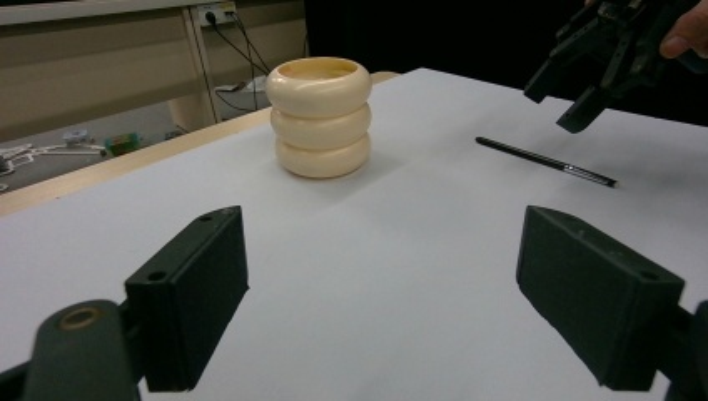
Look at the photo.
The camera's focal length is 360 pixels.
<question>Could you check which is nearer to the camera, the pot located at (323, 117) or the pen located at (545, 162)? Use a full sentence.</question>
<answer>The nearer to the camera, of the pot located at (323, 117) and the pen located at (545, 162), is the pot.</answer>
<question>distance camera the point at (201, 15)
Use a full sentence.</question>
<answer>The point at (201, 15) sits 152.3 cm from the camera.</answer>
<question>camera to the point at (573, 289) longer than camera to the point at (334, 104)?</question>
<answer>no</answer>
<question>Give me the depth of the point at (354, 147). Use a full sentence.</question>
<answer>From where the picture was taken, the point at (354, 147) is about 36.2 cm away.</answer>
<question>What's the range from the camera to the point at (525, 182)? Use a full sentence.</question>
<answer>As far as I can tell, the point at (525, 182) is 36.0 cm from the camera.</answer>
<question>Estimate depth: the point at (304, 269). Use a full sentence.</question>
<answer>The scene depth at the point at (304, 269) is 26.7 cm.</answer>
